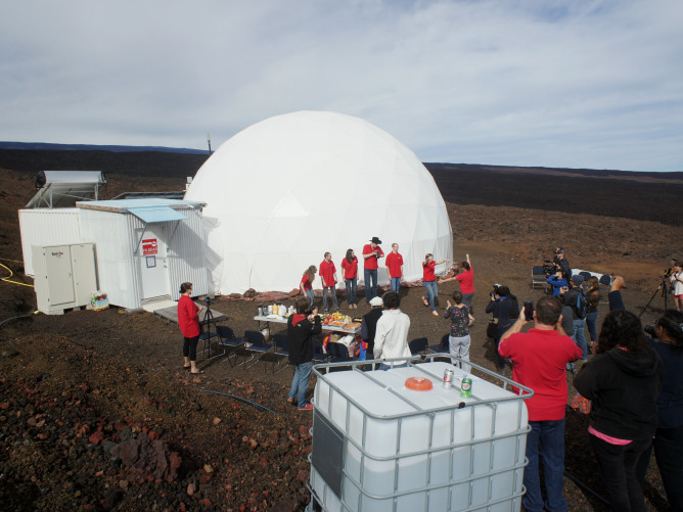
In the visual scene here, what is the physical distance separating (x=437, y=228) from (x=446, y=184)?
53.9 meters

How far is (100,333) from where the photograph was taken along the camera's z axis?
10539mm

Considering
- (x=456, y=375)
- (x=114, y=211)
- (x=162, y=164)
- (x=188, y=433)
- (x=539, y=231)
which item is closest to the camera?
(x=456, y=375)

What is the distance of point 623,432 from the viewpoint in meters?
3.46

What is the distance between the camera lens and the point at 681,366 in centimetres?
358

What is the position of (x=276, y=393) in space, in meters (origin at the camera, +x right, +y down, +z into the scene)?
(-1.02, 2.18, 7.30)

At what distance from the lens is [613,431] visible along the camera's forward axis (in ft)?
11.4

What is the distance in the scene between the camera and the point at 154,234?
494 inches

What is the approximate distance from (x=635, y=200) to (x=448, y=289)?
44951mm

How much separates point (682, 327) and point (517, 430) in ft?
5.13

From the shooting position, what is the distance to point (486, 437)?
3360 mm

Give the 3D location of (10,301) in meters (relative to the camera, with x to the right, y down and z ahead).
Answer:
(-8.81, 1.23, 12.57)

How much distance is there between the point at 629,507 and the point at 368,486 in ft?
7.20

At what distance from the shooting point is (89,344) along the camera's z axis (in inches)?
381

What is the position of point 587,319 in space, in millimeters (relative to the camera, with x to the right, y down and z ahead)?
(4727, 1218, 8691)

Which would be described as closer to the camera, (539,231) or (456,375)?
(456,375)

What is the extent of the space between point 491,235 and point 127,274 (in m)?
21.7

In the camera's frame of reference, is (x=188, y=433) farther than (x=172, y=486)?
Yes

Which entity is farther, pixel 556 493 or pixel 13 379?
pixel 13 379

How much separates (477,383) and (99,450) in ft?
12.1

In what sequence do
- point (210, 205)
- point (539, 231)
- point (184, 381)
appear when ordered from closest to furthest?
point (184, 381)
point (210, 205)
point (539, 231)

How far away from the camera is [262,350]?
27.2 ft

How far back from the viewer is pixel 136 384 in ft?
20.5
